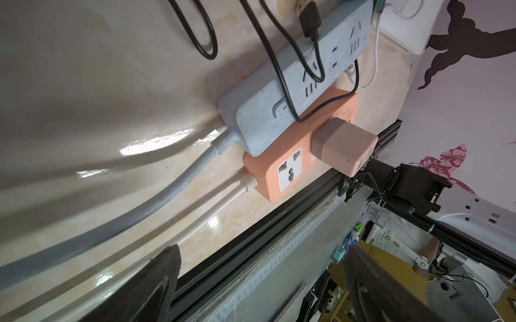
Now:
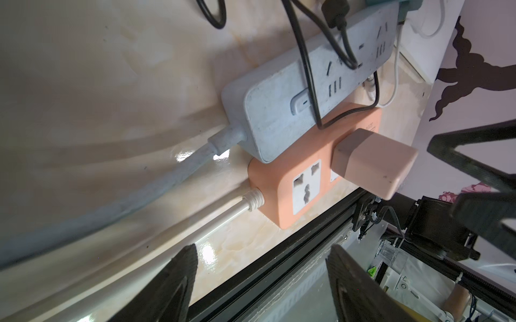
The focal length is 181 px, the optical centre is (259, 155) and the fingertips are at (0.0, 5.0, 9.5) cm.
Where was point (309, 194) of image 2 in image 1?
[293, 174]
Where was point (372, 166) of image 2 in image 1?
[340, 152]
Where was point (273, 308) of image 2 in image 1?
[270, 259]
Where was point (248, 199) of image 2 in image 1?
[245, 183]
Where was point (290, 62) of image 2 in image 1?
[270, 80]
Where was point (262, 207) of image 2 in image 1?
[256, 187]
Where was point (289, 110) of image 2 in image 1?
[271, 115]
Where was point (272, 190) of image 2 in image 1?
[262, 176]
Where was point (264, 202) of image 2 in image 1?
[257, 184]
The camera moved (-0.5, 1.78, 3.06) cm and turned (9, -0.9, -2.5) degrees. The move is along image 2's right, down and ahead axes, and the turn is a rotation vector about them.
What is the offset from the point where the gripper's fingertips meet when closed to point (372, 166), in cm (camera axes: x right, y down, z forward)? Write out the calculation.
In image 1: (340, 152)
Lens distortion: small
Corrected for the turn = (340, 152) rotated by (-9, 0.9, 2.5) degrees = (344, 184)
Disparity in x = 344 − 372 = -28 px
Pixels from centre = 344 − 259 = 85 px
Depth = (focal length × move right − pixels from centre × move ahead) ÷ disparity = (181 × (-0.5) − 85 × 3.06) ÷ (-28) = (-90.5 − 260.1) ÷ (-28) = -350.6 ÷ (-28) = 12.5 cm
Right of the camera = (x − centre x) × depth ÷ focal length = (372 − 259) × 12.5 ÷ 181 = 7.8 cm
Down from the camera = (y − centre y) × depth ÷ focal length = (166 − 155) × 12.5 ÷ 181 = 0.8 cm
From the fingertips = (right, down, depth) − fingertips = (7.8, 0.8, 12.5) − (0.0, 5.0, 9.5) = (7.8, -4.2, 3.0) cm
Would the fingertips close on that exact spot? no
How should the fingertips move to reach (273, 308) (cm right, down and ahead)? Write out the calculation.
In image 1: (270, 259)
Lens distortion: small
Corrected for the turn = (270, 259) rotated by (-9, 0.9, 2.5) degrees = (269, 302)
Disparity in y = 302 − 308 = -6 px, too small to triangulate
Depth ≈ 22.7 cm
Right of the camera ≈ 1.7 cm
Down from the camera ≈ 18.1 cm
From the fingertips = (right, down, depth) − fingertips = (1.7, 18.1, 22.7) − (0.0, 5.0, 9.5) = (1.7, 13.1, 13.2) cm
Would the fingertips close on that exact spot? no
